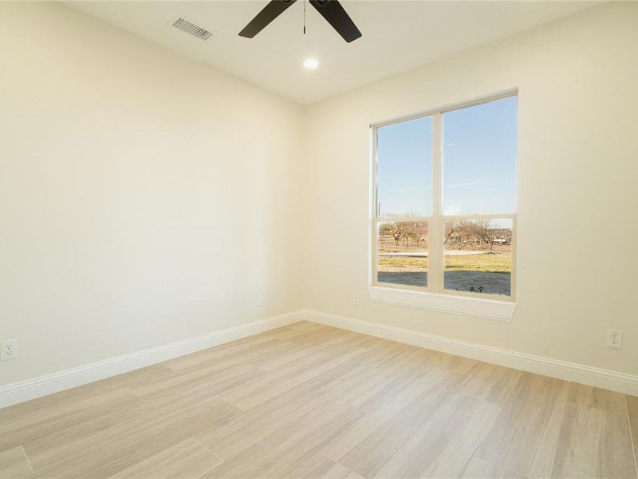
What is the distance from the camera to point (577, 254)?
104 inches

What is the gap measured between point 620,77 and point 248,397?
3.57 m

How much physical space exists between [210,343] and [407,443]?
7.05ft

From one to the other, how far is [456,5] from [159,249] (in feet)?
10.3

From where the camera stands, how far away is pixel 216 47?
296 centimetres

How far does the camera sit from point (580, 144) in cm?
264

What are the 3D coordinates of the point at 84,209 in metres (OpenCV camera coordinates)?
(-1.82, -0.23, 2.43)

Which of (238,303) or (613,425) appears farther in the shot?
(238,303)

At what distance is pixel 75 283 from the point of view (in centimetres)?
238

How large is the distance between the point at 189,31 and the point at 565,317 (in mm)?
3884

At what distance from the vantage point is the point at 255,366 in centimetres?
282

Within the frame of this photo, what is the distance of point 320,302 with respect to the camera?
4260 mm

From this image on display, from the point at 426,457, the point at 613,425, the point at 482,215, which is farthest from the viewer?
the point at 482,215

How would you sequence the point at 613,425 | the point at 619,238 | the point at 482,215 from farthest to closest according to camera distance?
the point at 482,215 > the point at 619,238 > the point at 613,425

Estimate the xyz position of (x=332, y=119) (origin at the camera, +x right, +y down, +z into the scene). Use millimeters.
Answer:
(157, -1524, 4138)

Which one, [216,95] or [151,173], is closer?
[151,173]

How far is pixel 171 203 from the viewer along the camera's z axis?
2971mm

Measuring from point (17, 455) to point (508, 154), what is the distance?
13.4ft

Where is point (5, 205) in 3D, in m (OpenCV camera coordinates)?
(-2.10, -0.23, 2.08)

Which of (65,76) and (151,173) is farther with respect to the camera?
(151,173)

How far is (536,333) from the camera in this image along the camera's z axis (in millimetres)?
2811

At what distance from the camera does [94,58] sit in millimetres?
2484

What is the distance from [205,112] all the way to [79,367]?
2.51 m
